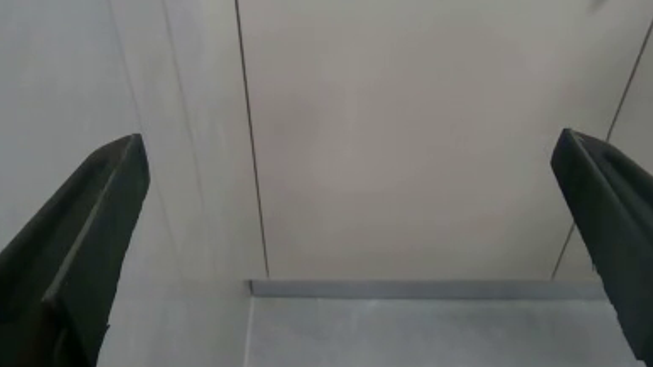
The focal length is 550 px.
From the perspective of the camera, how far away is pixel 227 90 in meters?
0.567

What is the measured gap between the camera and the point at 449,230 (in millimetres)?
713

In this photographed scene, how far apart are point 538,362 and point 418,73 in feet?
1.634

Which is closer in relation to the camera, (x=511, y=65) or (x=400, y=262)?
(x=511, y=65)

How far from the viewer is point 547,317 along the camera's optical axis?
0.851 metres

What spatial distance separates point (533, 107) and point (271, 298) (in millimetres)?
488

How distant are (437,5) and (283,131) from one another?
0.210 metres

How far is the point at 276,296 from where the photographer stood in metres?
0.853

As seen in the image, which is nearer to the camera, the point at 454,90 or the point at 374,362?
the point at 454,90

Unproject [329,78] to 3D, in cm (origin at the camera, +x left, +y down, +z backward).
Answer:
(-0.2, -10.6, -55.1)

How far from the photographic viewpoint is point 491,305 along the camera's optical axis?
857mm

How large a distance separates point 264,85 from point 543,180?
13.34 inches

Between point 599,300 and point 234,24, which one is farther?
point 599,300

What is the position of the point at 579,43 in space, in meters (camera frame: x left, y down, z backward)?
(-0.235, -0.131, -0.511)

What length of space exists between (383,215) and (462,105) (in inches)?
7.22

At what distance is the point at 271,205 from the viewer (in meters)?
0.687

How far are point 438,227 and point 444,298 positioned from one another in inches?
7.97

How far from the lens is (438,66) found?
53.6cm

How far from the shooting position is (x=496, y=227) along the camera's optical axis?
0.704 m

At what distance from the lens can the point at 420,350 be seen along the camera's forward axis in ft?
2.655

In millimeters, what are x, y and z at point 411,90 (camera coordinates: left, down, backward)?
(-86, -94, -556)
